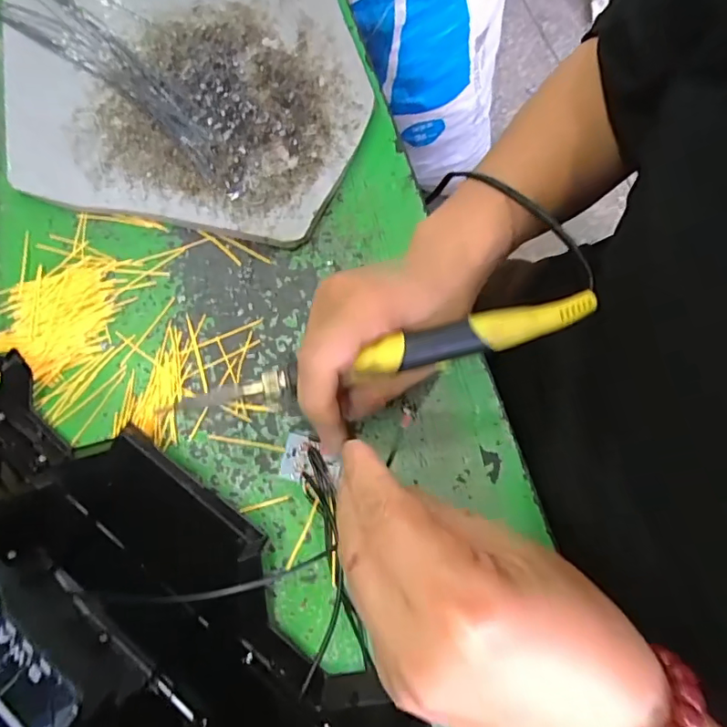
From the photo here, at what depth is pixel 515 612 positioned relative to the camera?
155 millimetres

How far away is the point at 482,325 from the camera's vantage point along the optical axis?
247mm

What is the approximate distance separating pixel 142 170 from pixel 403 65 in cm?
53.5

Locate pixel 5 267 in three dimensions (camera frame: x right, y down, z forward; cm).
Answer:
(-23.5, -6.3, 31.9)

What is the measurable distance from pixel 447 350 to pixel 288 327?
110 mm

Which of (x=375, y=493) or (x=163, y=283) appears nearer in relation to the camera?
(x=375, y=493)

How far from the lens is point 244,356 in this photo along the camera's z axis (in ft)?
1.011

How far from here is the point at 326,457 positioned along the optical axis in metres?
0.289

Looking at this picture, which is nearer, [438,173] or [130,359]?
[130,359]

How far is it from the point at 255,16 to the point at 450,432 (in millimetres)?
336

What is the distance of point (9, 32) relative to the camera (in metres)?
0.367

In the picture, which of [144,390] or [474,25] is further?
[474,25]

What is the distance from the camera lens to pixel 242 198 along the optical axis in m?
0.328

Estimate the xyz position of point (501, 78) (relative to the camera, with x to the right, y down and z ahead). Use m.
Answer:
(0.337, -0.703, 1.281)

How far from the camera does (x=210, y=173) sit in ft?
1.094

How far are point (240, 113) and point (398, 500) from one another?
295 millimetres

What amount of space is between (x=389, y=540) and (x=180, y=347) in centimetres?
19.3

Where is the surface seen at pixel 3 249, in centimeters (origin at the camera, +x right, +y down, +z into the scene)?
(-23.9, -7.5, 32.2)

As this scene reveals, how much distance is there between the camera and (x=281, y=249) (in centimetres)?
32.9

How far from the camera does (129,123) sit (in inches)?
13.52

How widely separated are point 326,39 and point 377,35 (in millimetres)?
339

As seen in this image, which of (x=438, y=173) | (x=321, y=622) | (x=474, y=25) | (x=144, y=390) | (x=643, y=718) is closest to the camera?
(x=643, y=718)

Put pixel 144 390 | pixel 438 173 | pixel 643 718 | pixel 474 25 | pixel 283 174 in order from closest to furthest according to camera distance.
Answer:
pixel 643 718
pixel 144 390
pixel 283 174
pixel 474 25
pixel 438 173
